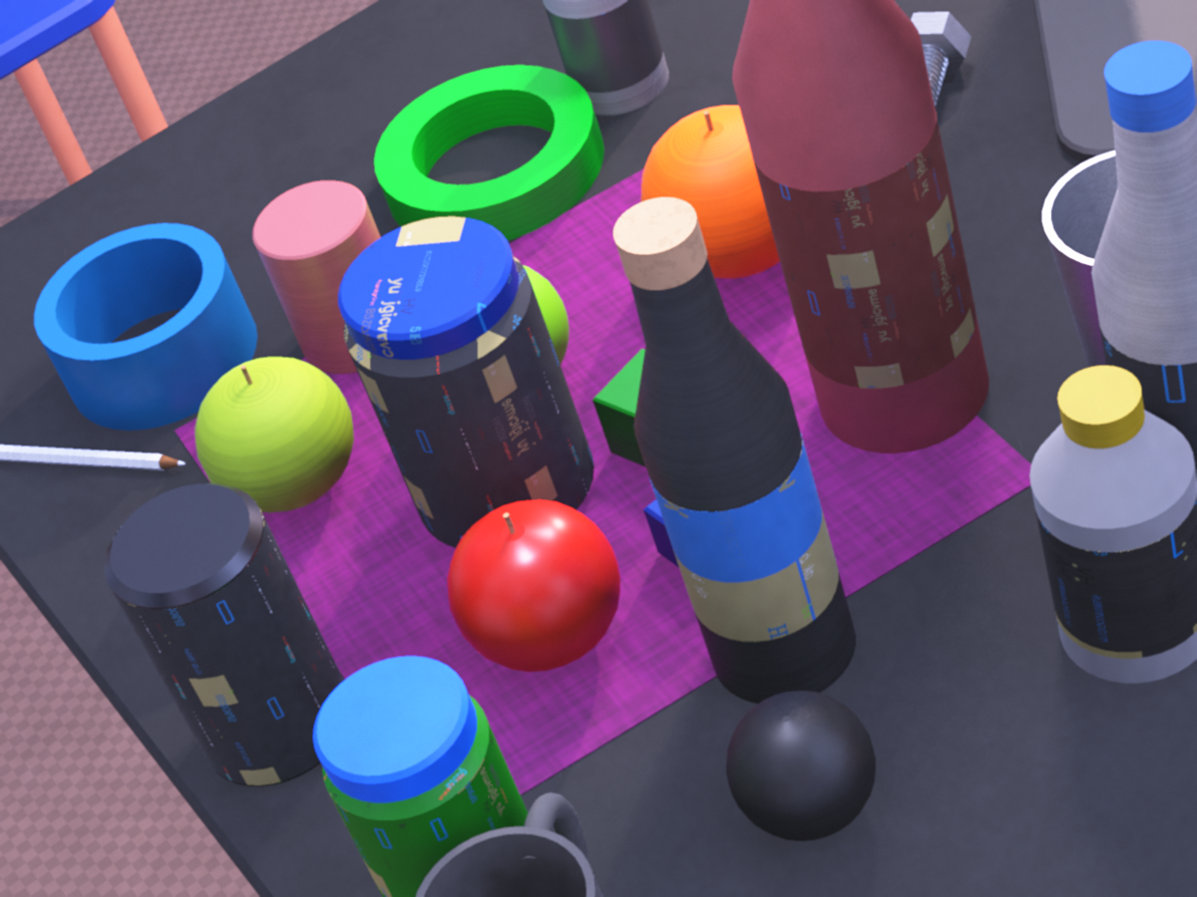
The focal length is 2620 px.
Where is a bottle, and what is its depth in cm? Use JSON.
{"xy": [730, 471], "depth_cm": 96.2}
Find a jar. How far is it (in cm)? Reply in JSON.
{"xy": [412, 768], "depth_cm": 91.2}
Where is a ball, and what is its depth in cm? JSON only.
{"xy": [801, 765], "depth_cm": 96.7}
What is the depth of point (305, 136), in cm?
141.7
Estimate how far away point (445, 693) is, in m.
0.933
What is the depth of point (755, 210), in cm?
119.4
